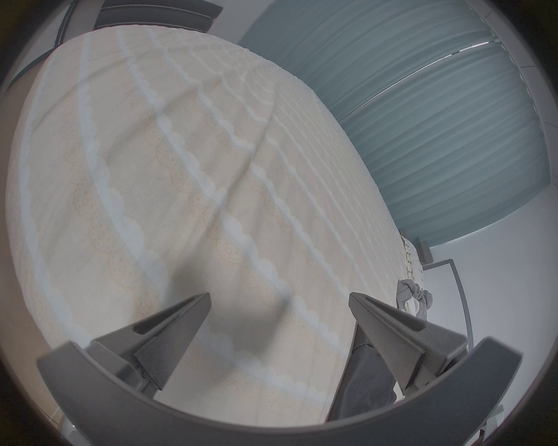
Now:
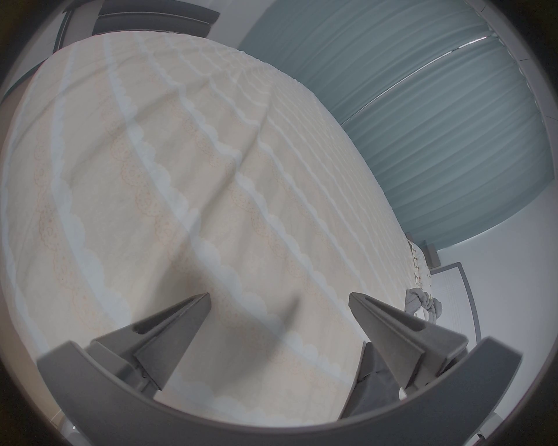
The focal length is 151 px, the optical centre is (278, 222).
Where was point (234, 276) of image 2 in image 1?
[252, 244]
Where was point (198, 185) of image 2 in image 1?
[222, 170]
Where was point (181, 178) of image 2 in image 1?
[207, 164]
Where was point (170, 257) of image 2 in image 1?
[203, 225]
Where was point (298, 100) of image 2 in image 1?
[299, 98]
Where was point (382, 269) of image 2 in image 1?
[374, 257]
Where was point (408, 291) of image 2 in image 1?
[400, 282]
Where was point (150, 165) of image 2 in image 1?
[181, 151]
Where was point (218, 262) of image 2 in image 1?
[240, 232]
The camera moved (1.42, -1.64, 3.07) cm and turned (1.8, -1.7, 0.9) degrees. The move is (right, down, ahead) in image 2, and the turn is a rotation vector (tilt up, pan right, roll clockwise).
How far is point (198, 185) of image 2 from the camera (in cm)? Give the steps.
Match in image 1: (222, 170)
Lens distortion: too large to triangulate
Depth by eye: about 12.0 cm
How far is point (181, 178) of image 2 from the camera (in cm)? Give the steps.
Match in image 1: (207, 164)
Lens distortion: too large to triangulate
Depth by eye: about 11.2 cm
